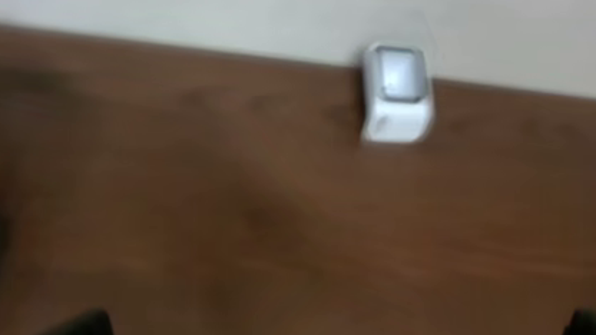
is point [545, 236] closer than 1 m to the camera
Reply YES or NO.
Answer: YES
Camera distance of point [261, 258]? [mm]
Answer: 531 mm
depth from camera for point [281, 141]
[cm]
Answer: 63.0 cm
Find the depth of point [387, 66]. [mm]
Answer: 633 mm
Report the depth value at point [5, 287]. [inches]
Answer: 18.5 in
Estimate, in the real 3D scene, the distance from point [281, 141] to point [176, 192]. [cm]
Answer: 15.3 cm
